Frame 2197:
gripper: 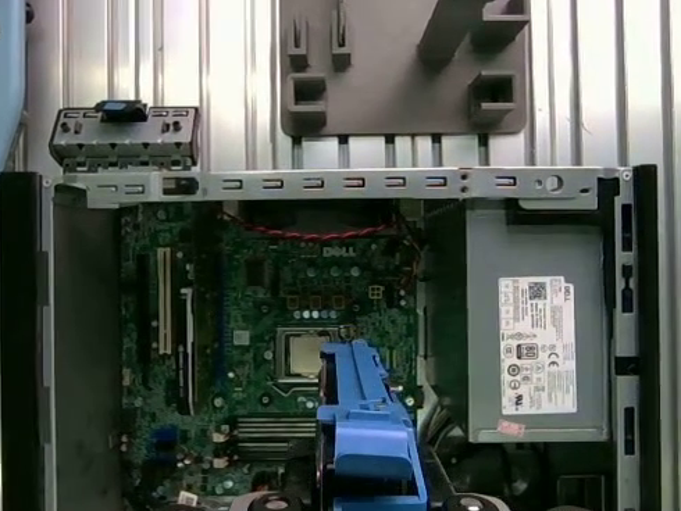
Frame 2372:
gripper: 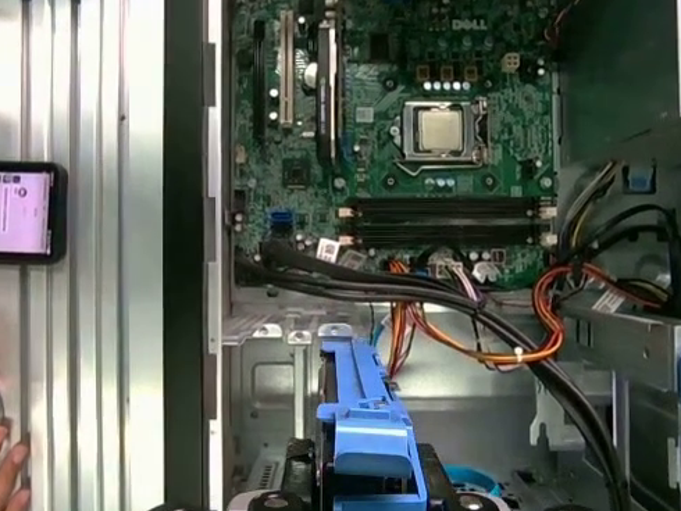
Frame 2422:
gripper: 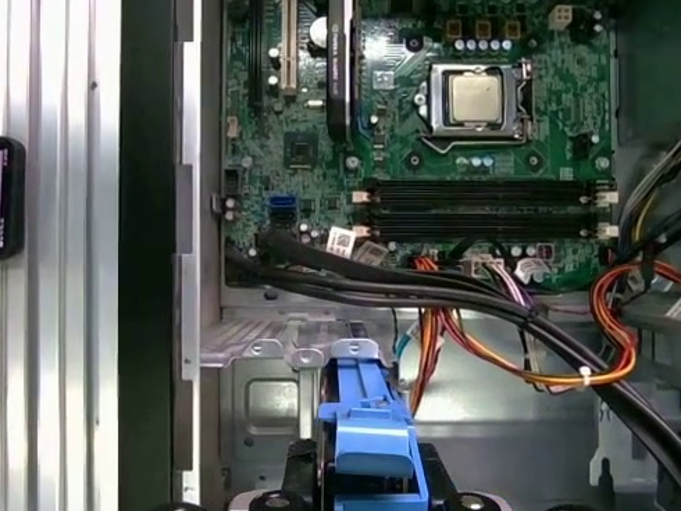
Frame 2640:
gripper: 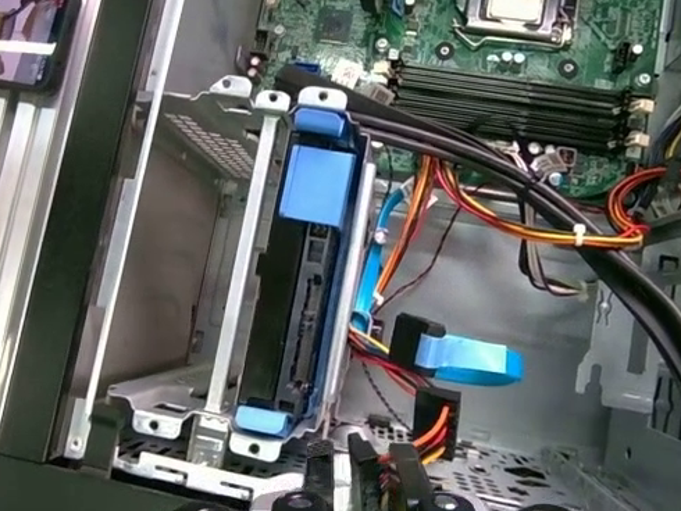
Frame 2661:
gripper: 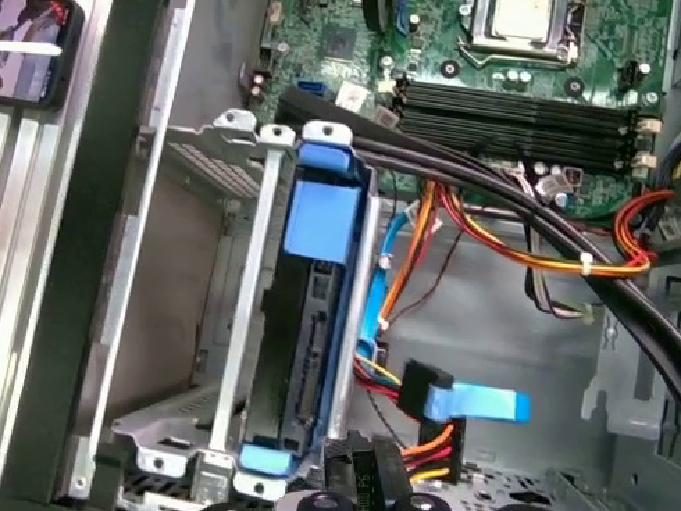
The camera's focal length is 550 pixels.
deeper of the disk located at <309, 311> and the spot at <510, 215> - the spot at <510, 215>
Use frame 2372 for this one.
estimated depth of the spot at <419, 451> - 14.0cm
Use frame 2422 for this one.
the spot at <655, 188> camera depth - 33.6cm
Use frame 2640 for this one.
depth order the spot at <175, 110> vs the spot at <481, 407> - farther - the spot at <481, 407>
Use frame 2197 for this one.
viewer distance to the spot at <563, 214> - 30.9cm
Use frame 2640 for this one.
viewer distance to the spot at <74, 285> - 17.9cm
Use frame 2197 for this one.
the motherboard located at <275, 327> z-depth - 44.9cm
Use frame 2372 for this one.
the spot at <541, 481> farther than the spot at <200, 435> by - 16.9cm
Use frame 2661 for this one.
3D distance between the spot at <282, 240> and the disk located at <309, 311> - 2.7cm
